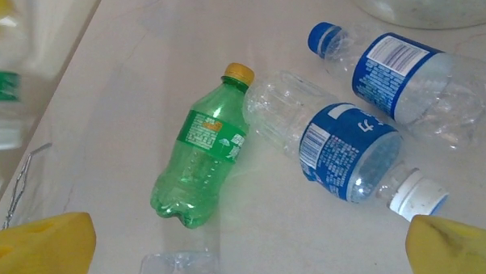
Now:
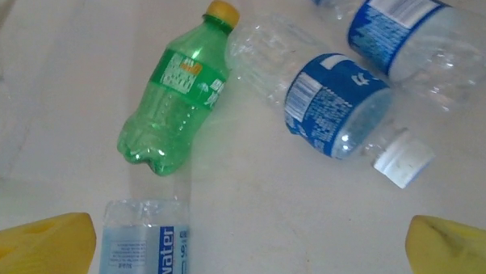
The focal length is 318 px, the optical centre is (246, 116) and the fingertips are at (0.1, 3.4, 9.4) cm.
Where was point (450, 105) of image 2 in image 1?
[457, 144]
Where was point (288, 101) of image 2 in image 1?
[302, 150]
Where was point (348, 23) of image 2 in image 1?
[351, 75]
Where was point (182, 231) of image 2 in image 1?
out of view
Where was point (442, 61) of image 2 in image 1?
[440, 103]
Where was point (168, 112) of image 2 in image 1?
[194, 168]
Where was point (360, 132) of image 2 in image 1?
[374, 175]
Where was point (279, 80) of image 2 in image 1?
[292, 131]
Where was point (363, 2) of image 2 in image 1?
[362, 54]
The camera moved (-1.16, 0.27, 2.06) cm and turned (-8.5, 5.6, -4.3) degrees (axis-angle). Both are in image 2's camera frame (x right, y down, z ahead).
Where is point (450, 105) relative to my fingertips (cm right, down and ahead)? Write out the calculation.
Match in image 1: (457, 144)
Lens distortion: small
With the camera's turn undone = (457, 144) rotated by (8.5, -5.6, 4.3) degrees = (413, 110)
Disparity in x = 413 − 450 = -37 px
Pixels from centre = 413 − 246 = 167 px
Depth = (focal length × move right − pixels from centre × move ahead) ÷ disparity = (318 × (-1.16) − 167 × 2.06) ÷ (-37) = (-368.88 − 344.02) ÷ (-37) = -712.9 ÷ (-37) = 19.3 cm
Right of the camera = (x − centre x) × depth ÷ focal length = (450 − 246) × 19.3 ÷ 318 = 12.4 cm
Down from the camera = (y − centre y) × depth ÷ focal length = (105 − 116) × 19.3 ÷ 318 = -0.7 cm
From the fingertips = (right, down, depth) − fingertips = (12.4, -0.7, 19.3) − (0.1, 3.4, 9.4) = (12.3, -4.1, 9.9) cm
Between the fingers? no
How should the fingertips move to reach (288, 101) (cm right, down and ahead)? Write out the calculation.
Match in image 1: (302, 150)
Lens distortion: small
With the camera's turn undone = (302, 150) rotated by (8.5, -5.6, 4.3) degrees = (269, 105)
Disparity in x = 269 − 288 = -19 px
Pixels from centre = 269 − 246 = 23 px
Depth = (focal length × move right − pixels from centre × move ahead) ÷ disparity = (318 × (-1.16) − 23 × 2.06) ÷ (-19) = (-368.88 − 47.38) ÷ (-19) = -416.26 ÷ (-19) = 21.9 cm
Right of the camera = (x − centre x) × depth ÷ focal length = (288 − 246) × 21.9 ÷ 318 = 2.9 cm
Down from the camera = (y − centre y) × depth ÷ focal length = (101 − 116) × 21.9 ÷ 318 = -1.0 cm
From the fingertips = (right, down, depth) − fingertips = (2.9, -1.0, 21.9) − (0.1, 3.4, 9.4) = (2.8, -4.4, 12.5) cm
Between the fingers? no
